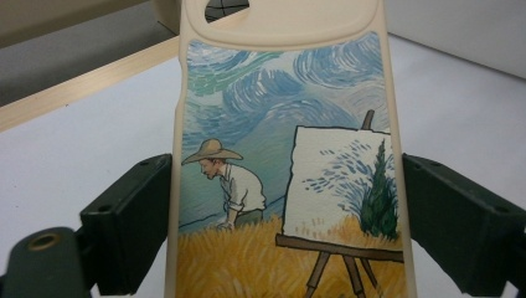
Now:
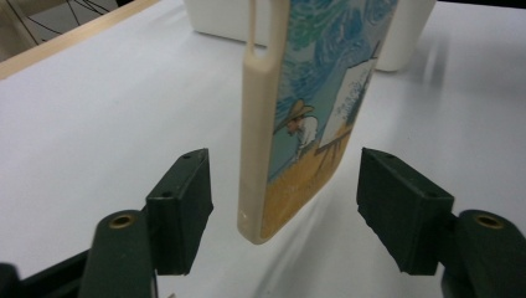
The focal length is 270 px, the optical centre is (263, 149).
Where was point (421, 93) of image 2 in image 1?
out of view
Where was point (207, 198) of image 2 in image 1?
on the gripper
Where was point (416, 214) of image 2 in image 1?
on the gripper
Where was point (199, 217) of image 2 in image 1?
on the gripper
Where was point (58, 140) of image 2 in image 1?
hidden
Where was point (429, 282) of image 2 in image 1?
out of view
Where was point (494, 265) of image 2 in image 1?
on the gripper
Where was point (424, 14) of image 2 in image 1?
out of view
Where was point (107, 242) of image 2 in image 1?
on the gripper
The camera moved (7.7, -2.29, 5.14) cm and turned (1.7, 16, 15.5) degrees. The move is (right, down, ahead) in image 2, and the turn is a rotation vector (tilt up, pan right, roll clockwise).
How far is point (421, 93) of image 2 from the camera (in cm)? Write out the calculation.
Same point in image 1: out of view, so can't triangulate
Depth ≈ 26.0 cm
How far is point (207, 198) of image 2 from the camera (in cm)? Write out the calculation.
Same point in image 1: it moves with the camera, so can't triangulate
Depth ≈ 9.5 cm
